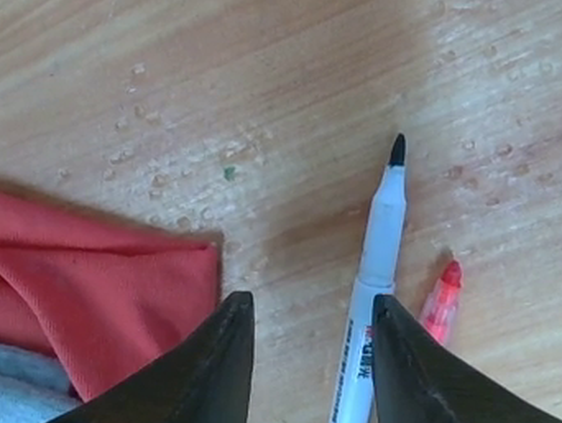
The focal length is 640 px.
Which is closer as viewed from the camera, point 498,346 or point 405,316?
point 405,316

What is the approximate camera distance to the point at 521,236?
15.3 cm

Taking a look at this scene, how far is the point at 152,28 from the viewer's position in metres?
0.15

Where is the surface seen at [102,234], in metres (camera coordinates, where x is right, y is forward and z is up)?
(-0.043, 0.159, -0.006)

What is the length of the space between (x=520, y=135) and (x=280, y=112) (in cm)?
5.6

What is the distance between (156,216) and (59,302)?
0.100 feet

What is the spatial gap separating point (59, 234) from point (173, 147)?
0.04m

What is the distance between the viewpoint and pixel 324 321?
167 millimetres

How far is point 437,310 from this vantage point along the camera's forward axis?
0.505ft

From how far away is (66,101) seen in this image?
0.15 m

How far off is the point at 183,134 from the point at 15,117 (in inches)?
1.61

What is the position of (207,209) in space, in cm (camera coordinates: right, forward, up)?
(-1.8, 16.0, 0.0)

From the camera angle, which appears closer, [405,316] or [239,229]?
[405,316]

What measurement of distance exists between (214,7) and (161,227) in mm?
55

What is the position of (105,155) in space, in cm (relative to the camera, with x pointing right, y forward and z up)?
(-4.2, 15.8, 1.3)

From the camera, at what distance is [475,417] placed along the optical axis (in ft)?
0.25

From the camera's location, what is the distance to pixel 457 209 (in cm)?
15.3

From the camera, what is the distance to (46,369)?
155mm

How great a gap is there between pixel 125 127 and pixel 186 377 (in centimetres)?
7.9

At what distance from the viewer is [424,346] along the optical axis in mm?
107
